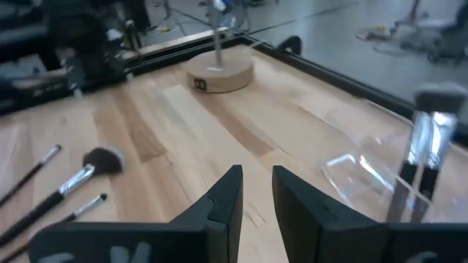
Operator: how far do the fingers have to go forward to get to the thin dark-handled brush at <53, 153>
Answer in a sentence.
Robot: Ignoring sideways offset, the thin dark-handled brush at <53, 153> is ahead of the fingertips along the gripper's axis by 22.4cm.
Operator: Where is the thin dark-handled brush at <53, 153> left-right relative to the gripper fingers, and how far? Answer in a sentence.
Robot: To be in line with the thin dark-handled brush at <53, 153>, the fingertips should slide 28.3cm left.
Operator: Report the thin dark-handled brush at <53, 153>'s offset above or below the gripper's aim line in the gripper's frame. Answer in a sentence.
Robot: In the end effector's frame, the vertical correction needed to align with the thin dark-handled brush at <53, 153> is 9.7cm down.
